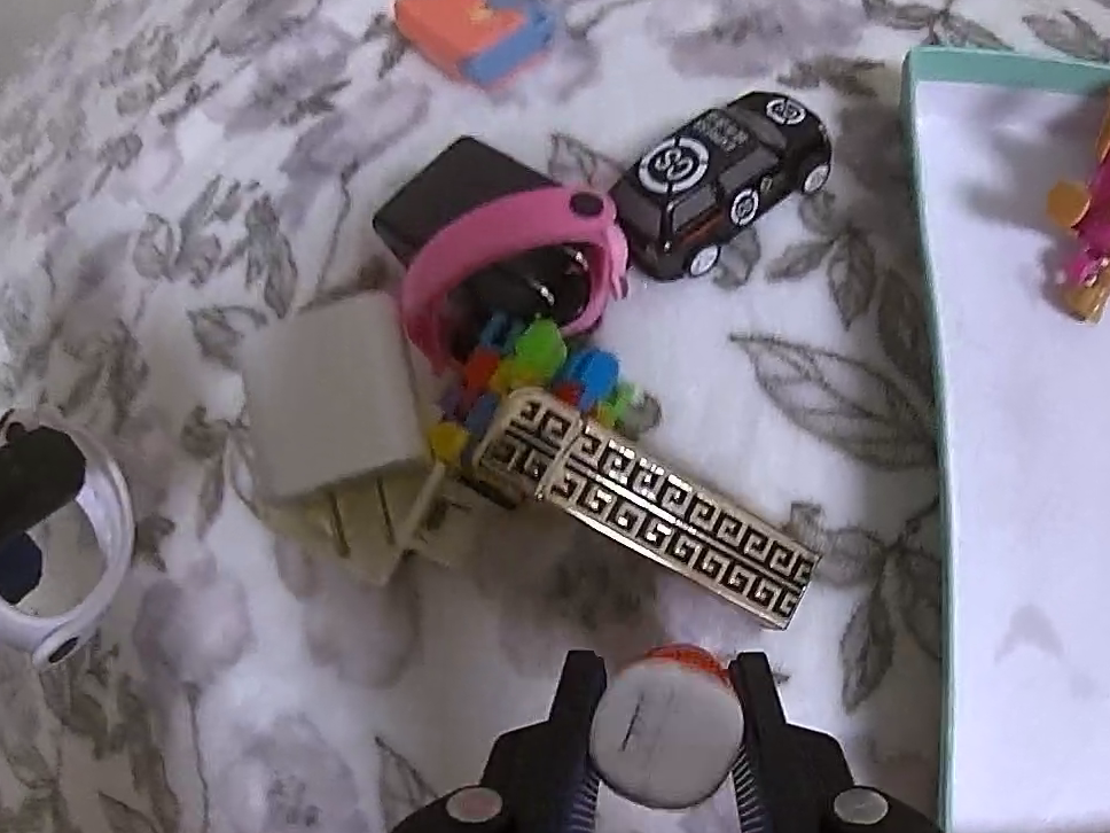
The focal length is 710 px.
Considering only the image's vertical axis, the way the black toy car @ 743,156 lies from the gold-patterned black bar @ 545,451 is up.
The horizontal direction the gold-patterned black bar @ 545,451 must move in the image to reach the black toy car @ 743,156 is right.
